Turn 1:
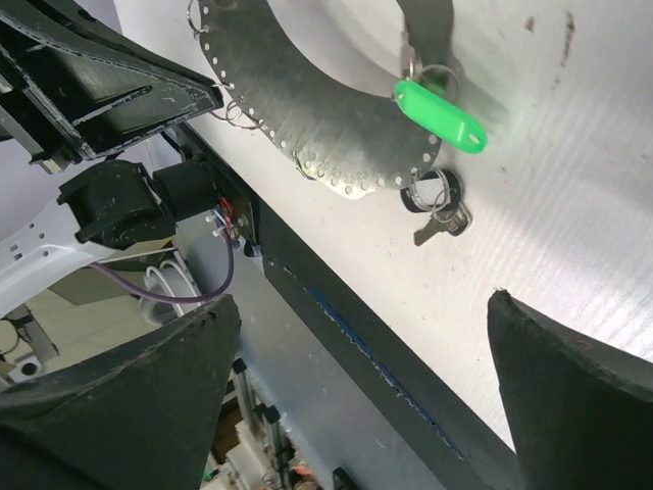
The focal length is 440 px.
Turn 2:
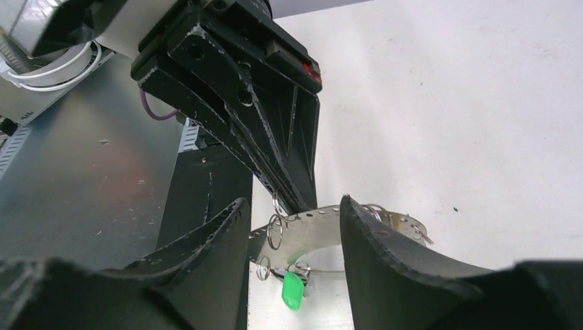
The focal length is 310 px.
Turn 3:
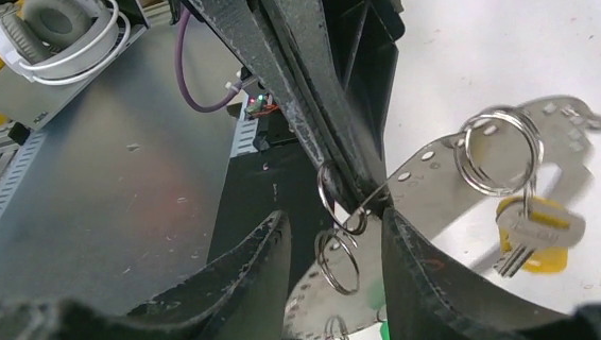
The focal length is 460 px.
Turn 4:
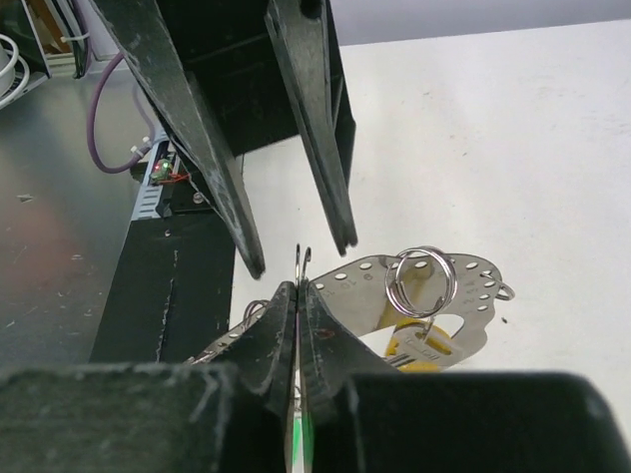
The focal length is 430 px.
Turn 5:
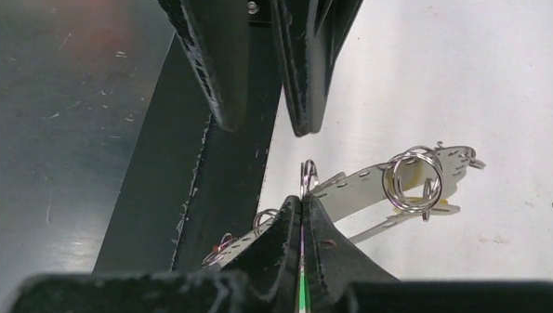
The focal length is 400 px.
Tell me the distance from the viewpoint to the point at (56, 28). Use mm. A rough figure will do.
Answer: 463 mm
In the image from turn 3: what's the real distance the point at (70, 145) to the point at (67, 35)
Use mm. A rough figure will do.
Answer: 270 mm
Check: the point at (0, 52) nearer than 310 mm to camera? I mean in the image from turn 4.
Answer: No
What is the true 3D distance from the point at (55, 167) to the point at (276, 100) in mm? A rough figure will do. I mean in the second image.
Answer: 521 mm
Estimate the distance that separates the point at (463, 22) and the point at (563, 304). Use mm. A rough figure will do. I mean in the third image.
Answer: 346 mm
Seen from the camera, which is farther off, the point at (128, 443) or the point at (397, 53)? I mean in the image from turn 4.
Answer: The point at (397, 53)
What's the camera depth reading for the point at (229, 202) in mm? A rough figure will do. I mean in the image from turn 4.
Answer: 143 mm
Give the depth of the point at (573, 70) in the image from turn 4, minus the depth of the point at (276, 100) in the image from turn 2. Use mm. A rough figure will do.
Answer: 414 mm
